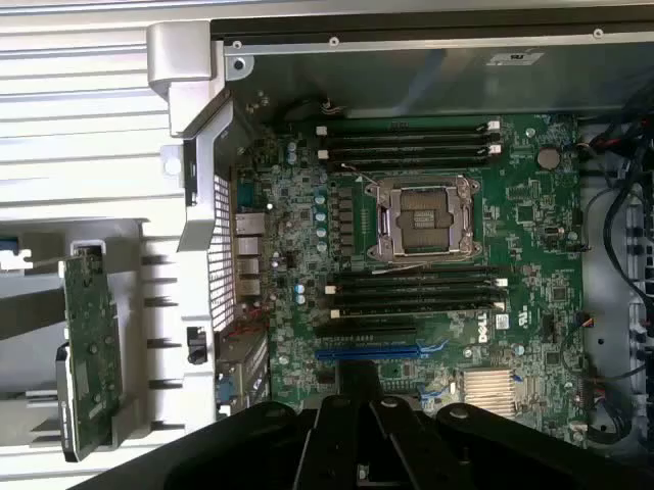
**Question:** How long would a straight line from the motherboard near column 430, row 265 to pixel column 270, row 32 be?
**Answer:** 9.1 inches.

**Question:** At what distance from the camera does the motherboard near column 430, row 265 appear?
**Answer:** 14.0 inches.

**Question:** pixel column 270, row 32 or pixel column 555, row 406 nearer to camera
**Answer:** Pixel column 270, row 32.

**Question:** I'd like the distance from the camera to pixel column 35, row 417.
**Answer:** 14.7 inches.

**Question:** How much distance lies between pixel column 555, row 406 and pixel column 600, row 452, point to point?
**Answer:** 2.4 inches.

**Question:** Guess how far pixel column 600, row 452 is from the lens.
**Answer:** 14.4 inches.

